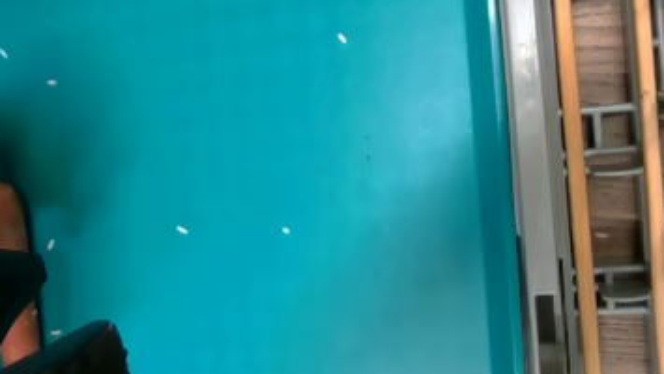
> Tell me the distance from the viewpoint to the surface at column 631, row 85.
24.3 centimeters
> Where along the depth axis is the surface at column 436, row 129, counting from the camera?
28.6 centimeters
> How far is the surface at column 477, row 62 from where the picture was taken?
27.3 centimeters
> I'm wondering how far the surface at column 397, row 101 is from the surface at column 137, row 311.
18.5 centimeters
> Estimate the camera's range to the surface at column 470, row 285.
29.2 centimeters
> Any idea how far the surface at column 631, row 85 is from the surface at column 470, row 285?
11.9 centimeters
